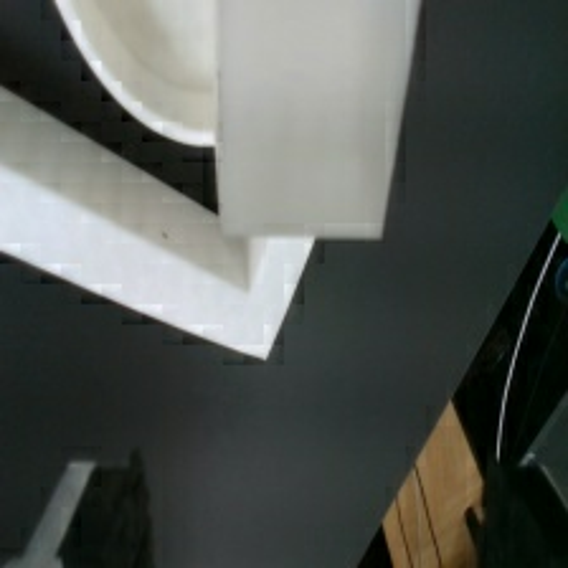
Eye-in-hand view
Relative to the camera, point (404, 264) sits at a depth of 24 centimetres.
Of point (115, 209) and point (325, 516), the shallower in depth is point (115, 209).
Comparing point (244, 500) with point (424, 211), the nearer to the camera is point (424, 211).
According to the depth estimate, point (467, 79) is 20 centimetres from the camera.
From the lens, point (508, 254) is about 26 centimetres away.
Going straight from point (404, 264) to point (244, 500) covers 14 centimetres.
